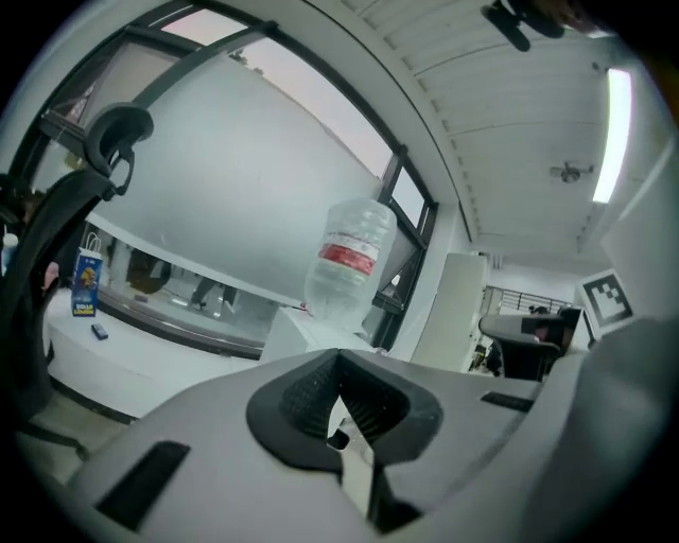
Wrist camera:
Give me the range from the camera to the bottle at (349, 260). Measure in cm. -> 48.1 cm.
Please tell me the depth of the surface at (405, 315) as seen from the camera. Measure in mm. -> Approximately 1663 mm.
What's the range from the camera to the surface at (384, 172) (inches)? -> Close to 53.1 in.
